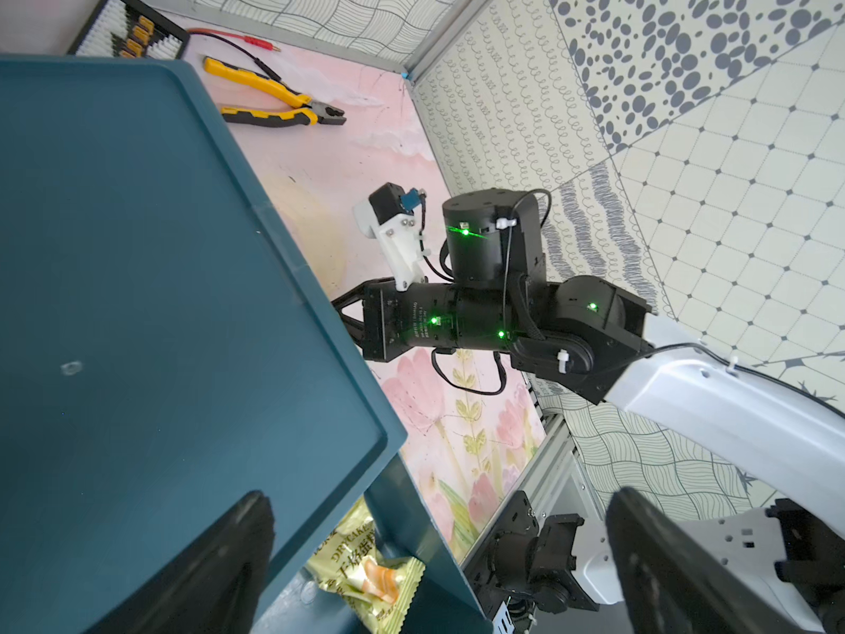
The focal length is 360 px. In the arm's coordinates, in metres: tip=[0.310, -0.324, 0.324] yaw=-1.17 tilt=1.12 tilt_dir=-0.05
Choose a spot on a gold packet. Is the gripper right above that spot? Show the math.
Gold packet: pixel (376, 584)
Where the gripper would land: (307, 509)
Error right in the image ≈ 0.064 m
Error up in the image ≈ -0.036 m
Image right, in the arm's axes = (cos(yaw), sin(yaw)) = (cos(-1.17), sin(-1.17)) = (0.390, -0.921)
Image up, in the arm's axes = (-sin(yaw), cos(yaw)) = (0.921, 0.390)
Move = error right * image right + error up * image up = 0.064 * (0.390, -0.921) + (-0.036) * (0.921, 0.390) = (-0.008, -0.073) m
New position = tip + move = (0.310, -0.324) + (-0.008, -0.073) = (0.302, -0.397) m
Length of the move = sqrt((-0.008)^2 + (-0.073)^2) = 0.073 m
Lined up (within 0.02 m)? 0.073 >= 0.02, so no
